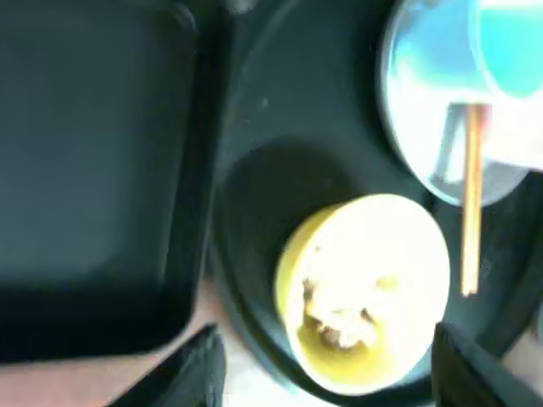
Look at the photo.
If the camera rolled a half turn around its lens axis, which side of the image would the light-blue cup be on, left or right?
Left.
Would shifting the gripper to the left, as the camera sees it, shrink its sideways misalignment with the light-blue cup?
No.
